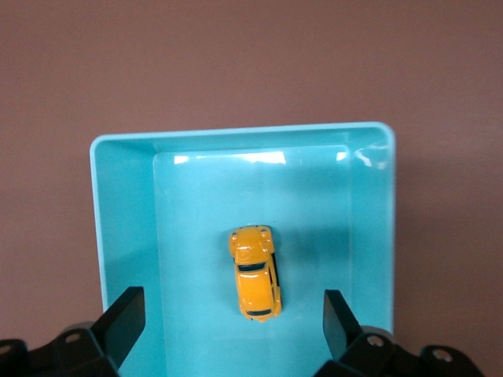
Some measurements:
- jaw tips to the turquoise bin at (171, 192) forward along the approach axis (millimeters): 189
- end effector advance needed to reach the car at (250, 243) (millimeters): 156
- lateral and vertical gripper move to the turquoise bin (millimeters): left by 84 and up by 46
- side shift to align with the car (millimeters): right by 6
